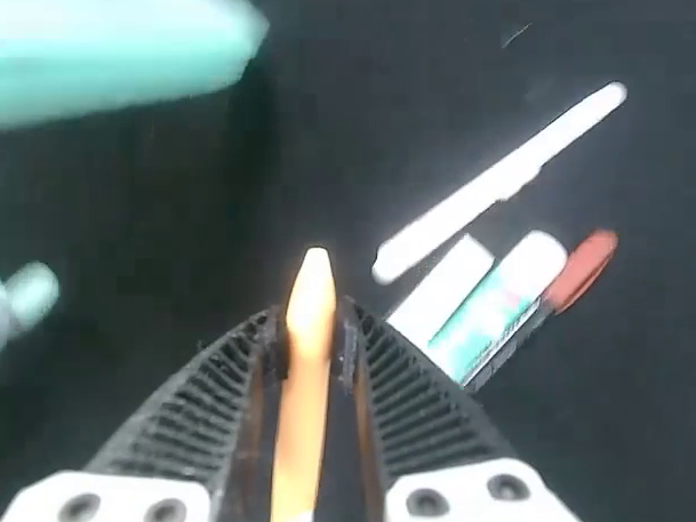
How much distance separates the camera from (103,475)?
0.258 ft

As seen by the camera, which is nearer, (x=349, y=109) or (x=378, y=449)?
(x=378, y=449)

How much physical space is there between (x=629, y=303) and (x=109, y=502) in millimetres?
217

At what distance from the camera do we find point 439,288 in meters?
0.21

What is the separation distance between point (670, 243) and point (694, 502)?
0.11 meters

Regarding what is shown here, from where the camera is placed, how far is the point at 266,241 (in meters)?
0.21

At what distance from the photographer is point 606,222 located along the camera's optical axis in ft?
0.75

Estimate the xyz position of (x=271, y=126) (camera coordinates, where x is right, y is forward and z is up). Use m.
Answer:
(-0.033, 0.220, 0.057)

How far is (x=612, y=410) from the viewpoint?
0.708ft

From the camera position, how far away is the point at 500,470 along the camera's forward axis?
79 millimetres

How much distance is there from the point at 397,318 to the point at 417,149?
2.96 inches

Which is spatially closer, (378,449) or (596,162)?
(378,449)

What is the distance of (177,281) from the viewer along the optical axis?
8.09 inches

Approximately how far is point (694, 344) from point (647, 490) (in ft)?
0.22

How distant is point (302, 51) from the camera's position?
0.23 m

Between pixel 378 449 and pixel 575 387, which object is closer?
pixel 378 449

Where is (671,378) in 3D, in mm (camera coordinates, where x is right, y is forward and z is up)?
(140, 220, -51)

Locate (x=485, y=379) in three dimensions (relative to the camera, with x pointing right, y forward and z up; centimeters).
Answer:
(5.6, 20.8, -4.8)

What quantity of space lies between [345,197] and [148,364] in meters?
0.10

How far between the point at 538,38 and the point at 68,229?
0.724ft

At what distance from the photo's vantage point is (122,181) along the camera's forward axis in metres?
0.21
